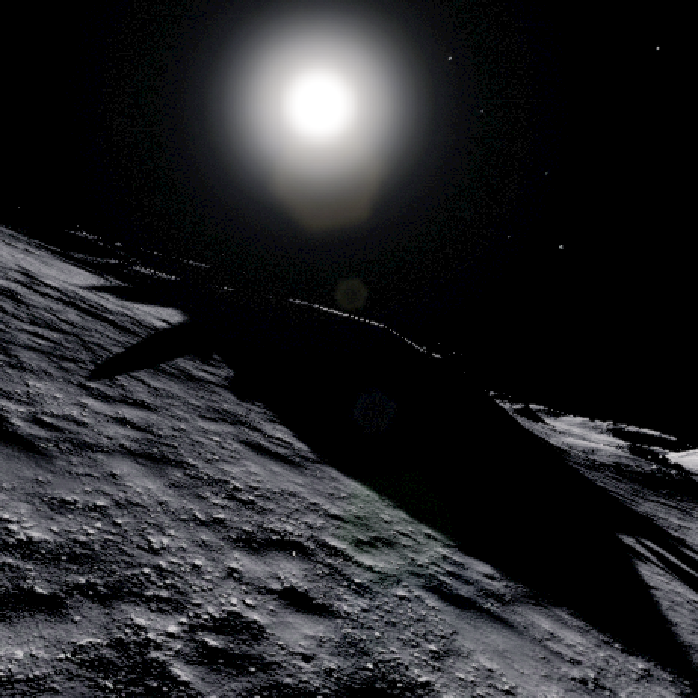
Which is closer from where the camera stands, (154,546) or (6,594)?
(6,594)

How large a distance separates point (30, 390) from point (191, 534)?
150 inches

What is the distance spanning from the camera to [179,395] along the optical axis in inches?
397

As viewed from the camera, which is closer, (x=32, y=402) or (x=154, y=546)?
(x=154, y=546)

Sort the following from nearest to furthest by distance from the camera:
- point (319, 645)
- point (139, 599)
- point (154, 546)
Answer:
point (139, 599)
point (319, 645)
point (154, 546)

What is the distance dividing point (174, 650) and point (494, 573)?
17.9 feet

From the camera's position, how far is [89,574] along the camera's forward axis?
401cm

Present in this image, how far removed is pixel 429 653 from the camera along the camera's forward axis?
4.79 m

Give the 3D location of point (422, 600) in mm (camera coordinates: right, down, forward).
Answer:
(880, 3008, 5774)

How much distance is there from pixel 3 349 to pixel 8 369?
3.44 ft

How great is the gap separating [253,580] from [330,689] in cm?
134

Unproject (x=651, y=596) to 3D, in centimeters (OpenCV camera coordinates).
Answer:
(609, 497, 960)

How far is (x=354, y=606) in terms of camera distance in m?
5.08

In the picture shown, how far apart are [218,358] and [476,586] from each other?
11239 mm

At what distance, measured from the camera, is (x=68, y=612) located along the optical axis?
3.56m

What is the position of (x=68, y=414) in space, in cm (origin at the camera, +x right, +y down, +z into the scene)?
(-392, 93, 689)

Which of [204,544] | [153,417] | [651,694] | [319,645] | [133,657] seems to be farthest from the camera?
[153,417]

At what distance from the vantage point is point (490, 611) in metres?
6.20

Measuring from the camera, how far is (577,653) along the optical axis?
6002 mm

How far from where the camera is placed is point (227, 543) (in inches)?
209

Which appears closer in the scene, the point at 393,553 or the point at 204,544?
the point at 204,544

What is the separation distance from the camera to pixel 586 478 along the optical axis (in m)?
26.0

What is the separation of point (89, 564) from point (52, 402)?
12.3 feet
